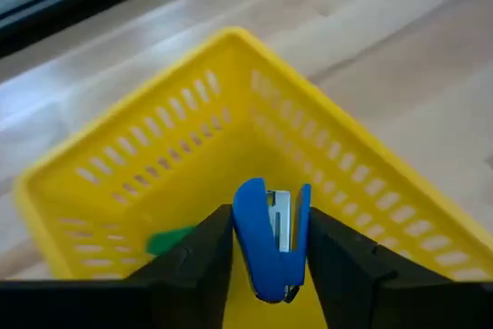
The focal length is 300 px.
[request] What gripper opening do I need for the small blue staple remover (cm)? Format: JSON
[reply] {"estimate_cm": 2.1}
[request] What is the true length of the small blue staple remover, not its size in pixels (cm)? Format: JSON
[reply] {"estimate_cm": 3.5}
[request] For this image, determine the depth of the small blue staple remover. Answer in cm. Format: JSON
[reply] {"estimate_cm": 9.2}
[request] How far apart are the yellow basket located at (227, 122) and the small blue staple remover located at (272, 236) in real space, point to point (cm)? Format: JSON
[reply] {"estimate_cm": 9.5}
